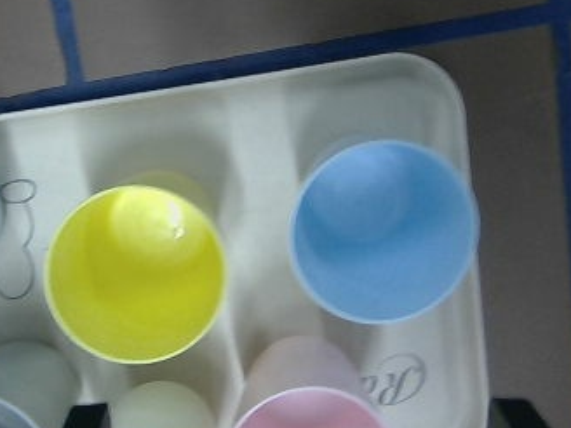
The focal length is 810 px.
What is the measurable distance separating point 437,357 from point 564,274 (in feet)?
0.26

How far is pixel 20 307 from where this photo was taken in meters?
0.42

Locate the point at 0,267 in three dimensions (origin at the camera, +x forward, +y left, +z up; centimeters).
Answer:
(41.9, 14.9, -2.8)

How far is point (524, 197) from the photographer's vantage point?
0.42 m

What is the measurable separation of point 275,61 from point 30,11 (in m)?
0.12

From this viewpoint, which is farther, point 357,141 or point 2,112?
point 2,112

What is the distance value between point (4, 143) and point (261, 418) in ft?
0.62

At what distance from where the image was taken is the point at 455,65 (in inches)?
15.90

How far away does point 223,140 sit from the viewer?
1.325 ft

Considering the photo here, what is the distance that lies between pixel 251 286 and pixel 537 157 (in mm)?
159

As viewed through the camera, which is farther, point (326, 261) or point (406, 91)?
point (406, 91)

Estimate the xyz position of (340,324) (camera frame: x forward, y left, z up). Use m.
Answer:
(0.430, -0.028, -0.057)

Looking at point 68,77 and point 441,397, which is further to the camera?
point 441,397

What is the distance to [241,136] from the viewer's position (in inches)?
15.90

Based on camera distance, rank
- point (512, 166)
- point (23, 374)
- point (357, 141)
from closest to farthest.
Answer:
point (357, 141) → point (23, 374) → point (512, 166)

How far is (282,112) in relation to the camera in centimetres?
40.2

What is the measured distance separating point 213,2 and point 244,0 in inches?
0.61

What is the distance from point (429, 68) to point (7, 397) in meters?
0.25

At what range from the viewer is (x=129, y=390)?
17.09 inches

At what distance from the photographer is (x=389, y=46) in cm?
40.0

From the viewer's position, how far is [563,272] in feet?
1.42

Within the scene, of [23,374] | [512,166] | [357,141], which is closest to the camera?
[357,141]

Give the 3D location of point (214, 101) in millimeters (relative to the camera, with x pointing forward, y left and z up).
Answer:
(400, 35, 56)
